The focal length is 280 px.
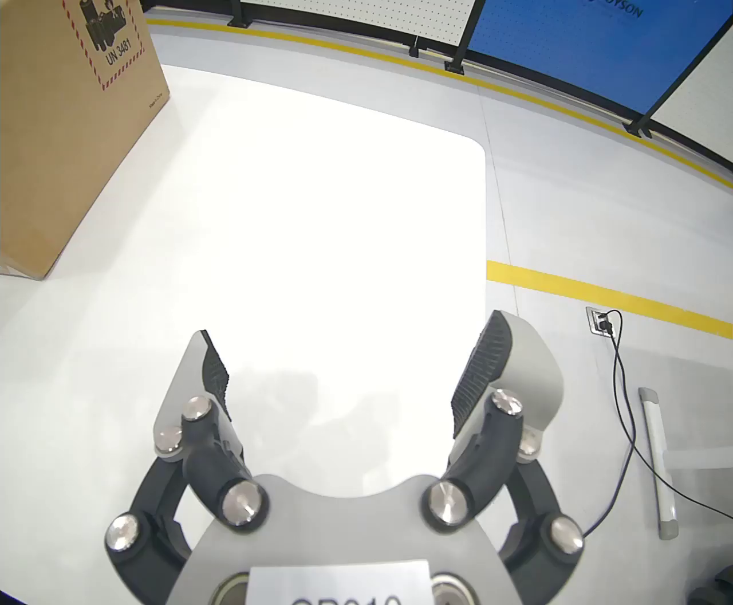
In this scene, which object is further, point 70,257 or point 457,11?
point 457,11

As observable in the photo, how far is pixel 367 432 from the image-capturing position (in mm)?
220

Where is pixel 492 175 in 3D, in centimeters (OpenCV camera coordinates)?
(69.6, -67.8, 141.0)

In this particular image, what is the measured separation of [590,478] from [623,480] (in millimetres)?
134

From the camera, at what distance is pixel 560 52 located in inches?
63.87

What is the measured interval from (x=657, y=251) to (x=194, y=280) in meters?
2.14

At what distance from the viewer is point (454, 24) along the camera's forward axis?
1.60 meters

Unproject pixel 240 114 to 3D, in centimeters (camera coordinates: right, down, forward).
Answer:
(-15.7, -25.1, 34.8)

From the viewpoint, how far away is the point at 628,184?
1621mm

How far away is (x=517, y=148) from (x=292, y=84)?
1.33m

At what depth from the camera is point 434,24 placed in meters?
1.62

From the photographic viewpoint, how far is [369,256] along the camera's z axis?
29.0 cm

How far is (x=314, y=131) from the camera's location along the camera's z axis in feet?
1.17

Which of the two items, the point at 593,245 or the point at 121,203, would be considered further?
the point at 593,245

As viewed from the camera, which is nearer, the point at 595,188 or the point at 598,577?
the point at 598,577

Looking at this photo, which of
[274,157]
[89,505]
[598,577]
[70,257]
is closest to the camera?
[89,505]

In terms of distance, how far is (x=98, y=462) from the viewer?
185mm

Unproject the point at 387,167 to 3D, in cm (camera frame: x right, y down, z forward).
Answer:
(3.5, -17.6, 34.9)

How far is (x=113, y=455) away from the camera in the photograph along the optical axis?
0.619 feet

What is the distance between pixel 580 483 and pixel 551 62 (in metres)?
2.44

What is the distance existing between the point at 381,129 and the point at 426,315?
0.919ft

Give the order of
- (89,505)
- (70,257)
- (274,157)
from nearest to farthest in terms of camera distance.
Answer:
(89,505) < (70,257) < (274,157)

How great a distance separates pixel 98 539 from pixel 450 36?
2550mm
